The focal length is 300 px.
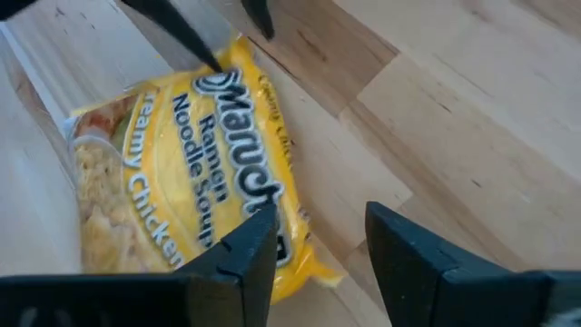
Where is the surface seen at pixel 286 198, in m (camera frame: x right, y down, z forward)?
(-0.004, 0.013, 0.114)

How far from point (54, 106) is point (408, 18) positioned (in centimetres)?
23.5

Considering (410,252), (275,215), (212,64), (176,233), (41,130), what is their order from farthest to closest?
(41,130) → (212,64) → (176,233) → (275,215) → (410,252)

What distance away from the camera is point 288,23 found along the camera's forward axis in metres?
0.16

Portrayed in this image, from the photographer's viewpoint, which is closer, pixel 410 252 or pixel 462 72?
pixel 410 252

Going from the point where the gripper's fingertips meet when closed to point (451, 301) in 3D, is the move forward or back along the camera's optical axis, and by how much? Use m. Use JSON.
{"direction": "back", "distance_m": 0.054}

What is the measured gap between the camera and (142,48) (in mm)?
189

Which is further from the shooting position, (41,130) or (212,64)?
(41,130)

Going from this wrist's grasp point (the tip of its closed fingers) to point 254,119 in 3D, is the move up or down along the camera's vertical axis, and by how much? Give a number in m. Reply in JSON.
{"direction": "up", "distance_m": 0.038}

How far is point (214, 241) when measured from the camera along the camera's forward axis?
111 millimetres

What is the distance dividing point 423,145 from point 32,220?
0.24 m

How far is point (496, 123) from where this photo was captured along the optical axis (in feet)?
0.39

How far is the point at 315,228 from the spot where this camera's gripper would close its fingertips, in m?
0.03

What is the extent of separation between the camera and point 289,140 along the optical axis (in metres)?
0.15

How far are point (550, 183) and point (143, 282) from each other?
0.14 m

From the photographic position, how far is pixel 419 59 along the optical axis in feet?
0.44

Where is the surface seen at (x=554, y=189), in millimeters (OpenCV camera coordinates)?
(97, 9, 109)

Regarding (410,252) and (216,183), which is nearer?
(410,252)

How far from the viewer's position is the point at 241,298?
0.192 ft

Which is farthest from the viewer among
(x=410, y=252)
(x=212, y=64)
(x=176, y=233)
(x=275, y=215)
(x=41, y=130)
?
(x=41, y=130)

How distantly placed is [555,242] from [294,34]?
0.14m

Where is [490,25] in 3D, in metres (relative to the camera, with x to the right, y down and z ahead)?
(0.084, -0.060, 0.126)

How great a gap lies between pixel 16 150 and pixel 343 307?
24.7 centimetres

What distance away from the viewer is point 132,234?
0.12m

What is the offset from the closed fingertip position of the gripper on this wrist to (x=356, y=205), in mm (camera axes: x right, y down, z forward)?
(16, 0, 21)

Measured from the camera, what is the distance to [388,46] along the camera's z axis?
0.14m

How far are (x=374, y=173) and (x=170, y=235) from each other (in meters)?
0.09
